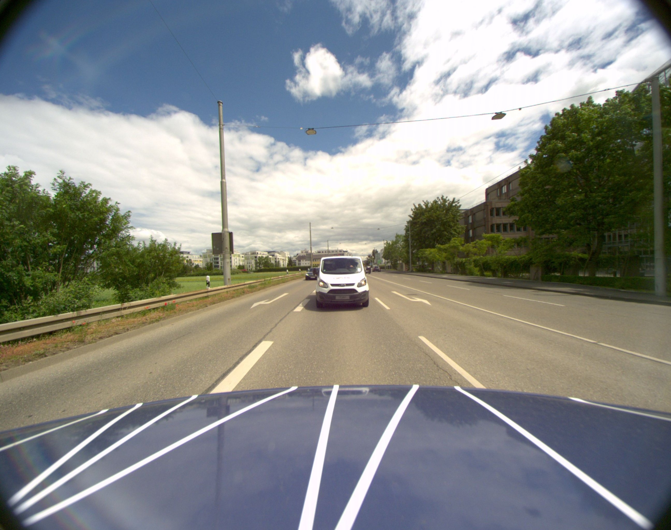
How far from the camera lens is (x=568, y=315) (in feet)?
24.3

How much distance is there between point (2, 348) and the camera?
4.03 metres

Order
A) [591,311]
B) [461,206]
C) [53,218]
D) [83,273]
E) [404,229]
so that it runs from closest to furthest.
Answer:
[53,218], [83,273], [591,311], [461,206], [404,229]

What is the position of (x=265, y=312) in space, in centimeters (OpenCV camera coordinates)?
(-267, 168, 885)

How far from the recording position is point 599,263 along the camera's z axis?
2016 cm

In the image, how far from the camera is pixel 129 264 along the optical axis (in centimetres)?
739

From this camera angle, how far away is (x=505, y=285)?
16579 millimetres

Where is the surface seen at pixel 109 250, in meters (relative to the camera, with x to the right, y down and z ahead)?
(-5.55, -0.40, 5.74)

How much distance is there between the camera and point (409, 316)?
25.1 ft

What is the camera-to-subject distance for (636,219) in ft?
42.7

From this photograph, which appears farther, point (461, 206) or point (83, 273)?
point (461, 206)

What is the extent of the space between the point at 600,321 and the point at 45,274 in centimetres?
1386

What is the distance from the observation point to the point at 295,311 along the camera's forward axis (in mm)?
8850

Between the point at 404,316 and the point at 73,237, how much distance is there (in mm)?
8991

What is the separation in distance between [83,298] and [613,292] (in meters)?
21.2

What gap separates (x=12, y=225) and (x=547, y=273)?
29.2m

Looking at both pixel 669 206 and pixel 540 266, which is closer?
pixel 669 206

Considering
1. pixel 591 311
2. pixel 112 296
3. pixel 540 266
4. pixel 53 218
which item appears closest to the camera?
pixel 53 218

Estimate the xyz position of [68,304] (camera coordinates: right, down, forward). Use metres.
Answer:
(-5.84, 0.80, 5.13)

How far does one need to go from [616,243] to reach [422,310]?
5207cm

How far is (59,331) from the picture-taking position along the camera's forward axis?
486 cm

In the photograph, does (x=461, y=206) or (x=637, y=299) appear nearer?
(x=637, y=299)

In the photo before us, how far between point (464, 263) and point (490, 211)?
18.8 m
